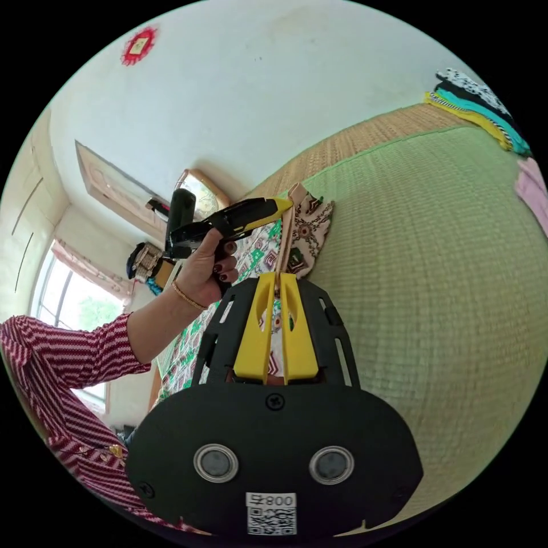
Comparing point 326,149 with point 139,232, the nearer to the camera is point 326,149.
In camera coordinates, point 417,264 has a depth of 16 cm.
Of point 293,154 and point 157,287, the one in front from the camera's view is point 293,154.
Point 347,205 has a depth from the camera of 29 cm.
A string stretched from point 326,149 to point 139,232 would measure 246 cm.
